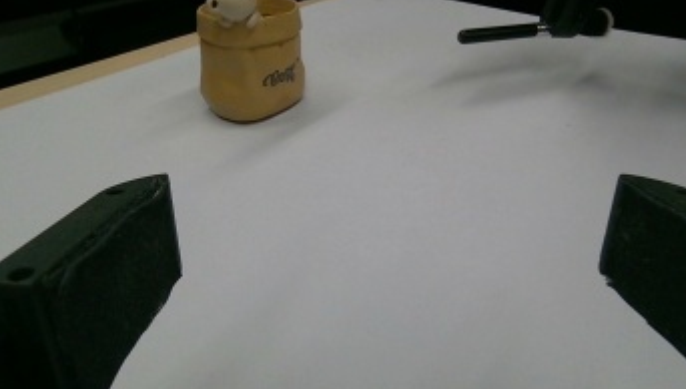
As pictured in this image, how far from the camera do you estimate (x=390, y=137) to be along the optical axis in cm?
32.1

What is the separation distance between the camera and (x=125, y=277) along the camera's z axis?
0.08m

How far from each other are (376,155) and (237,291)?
5.54 inches

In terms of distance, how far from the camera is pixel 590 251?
0.740ft

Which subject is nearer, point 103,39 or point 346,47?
point 346,47

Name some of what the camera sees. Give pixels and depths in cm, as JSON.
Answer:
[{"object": "small tan pouch", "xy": [249, 59], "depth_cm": 31.0}, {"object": "brush", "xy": [502, 33], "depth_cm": 36.5}]

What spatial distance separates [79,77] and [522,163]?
0.45m

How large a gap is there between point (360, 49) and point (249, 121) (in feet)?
0.63

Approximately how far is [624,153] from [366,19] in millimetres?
375

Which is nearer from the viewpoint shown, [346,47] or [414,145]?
[414,145]

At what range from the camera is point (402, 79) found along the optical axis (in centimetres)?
40.6

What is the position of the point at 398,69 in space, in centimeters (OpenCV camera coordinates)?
(5.5, -12.4, 42.7)

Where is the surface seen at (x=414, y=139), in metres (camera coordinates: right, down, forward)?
(0.053, -0.041, 0.319)

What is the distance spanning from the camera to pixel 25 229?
9.64 inches

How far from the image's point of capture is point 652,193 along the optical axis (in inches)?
3.15

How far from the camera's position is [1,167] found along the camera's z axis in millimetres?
295

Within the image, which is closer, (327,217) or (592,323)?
(592,323)

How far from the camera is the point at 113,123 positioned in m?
0.34
